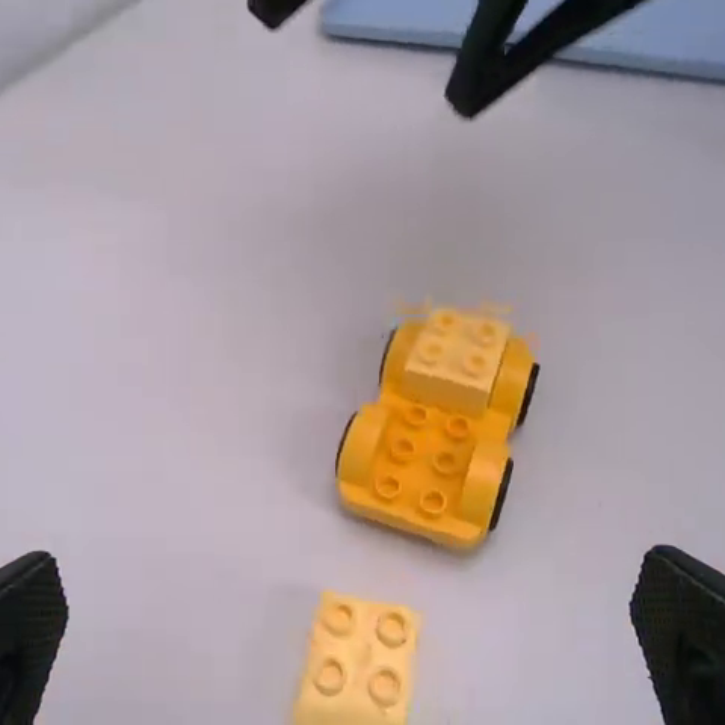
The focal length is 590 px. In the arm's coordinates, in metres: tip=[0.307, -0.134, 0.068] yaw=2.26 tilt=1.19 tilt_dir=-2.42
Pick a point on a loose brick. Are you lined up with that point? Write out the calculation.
Loose brick: pixel (357, 666)
Where the gripper would land if lowered straight down: (381, 705)
Error right in the picture ~ -0.007 m
Error up in the picture ~ 0.011 m
Picture right, in the arm's axes = (cos(yaw), sin(yaw)) = (cos(2.26), sin(2.26)) = (-0.636, 0.772)
Picture up, in the arm's axes = (-sin(yaw), cos(yaw)) = (-0.772, -0.636)
Move = error right * picture right + error up * picture up = -0.007 * (-0.636, 0.772) + 0.011 * (-0.772, -0.636) = (-0.004, -0.012) m
New position = tip + move = (0.307, -0.134) + (-0.004, -0.012) = (0.303, -0.146) m
Distance to move = sqrt((-0.004)**2 + (-0.012)**2) = 0.013 m
Lined up (within 0.02 m)? 0.013 < 0.02, so yes
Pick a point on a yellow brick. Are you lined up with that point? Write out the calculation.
Yellow brick: pixel (458, 360)
Where the gripper would land if lowered straight down: (381, 705)
Error right in the picture ~ 0.033 m
Error up in the picture ~ 0.106 m
Picture right, in the arm's axes = (cos(yaw), sin(yaw)) = (cos(2.26), sin(2.26)) = (-0.636, 0.772)
Picture up, in the arm's axes = (-sin(yaw), cos(yaw)) = (-0.772, -0.636)
Move = error right * picture right + error up * picture up = 0.033 * (-0.636, 0.772) + 0.106 * (-0.772, -0.636) = (-0.103, -0.042) m
New position = tip + move = (0.307, -0.134) + (-0.103, -0.042) = (0.204, -0.176) m
Distance to move = sqrt((-0.103)**2 + (-0.042)**2) = 0.111 m
Lined up (within 0.02 m)? 0.111 >= 0.02, so no
